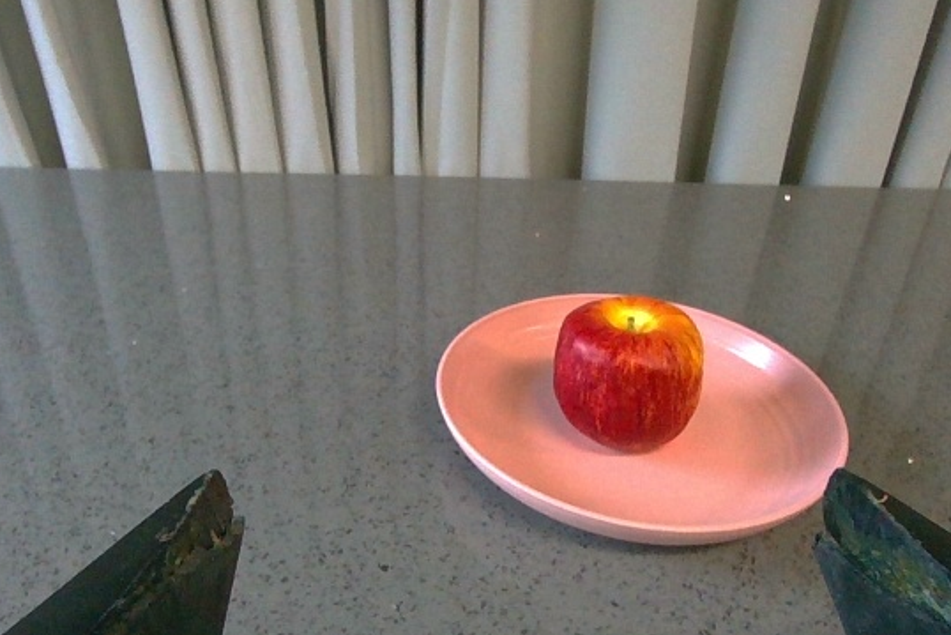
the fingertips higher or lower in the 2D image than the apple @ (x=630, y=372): lower
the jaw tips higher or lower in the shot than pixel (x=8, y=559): higher
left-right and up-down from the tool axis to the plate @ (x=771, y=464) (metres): right 0.141 and down 0.148
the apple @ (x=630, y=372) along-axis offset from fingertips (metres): 0.176
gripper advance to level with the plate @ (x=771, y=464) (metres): 0.176
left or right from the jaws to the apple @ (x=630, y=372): right
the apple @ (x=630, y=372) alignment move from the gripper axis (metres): right 0.068 and down 0.097
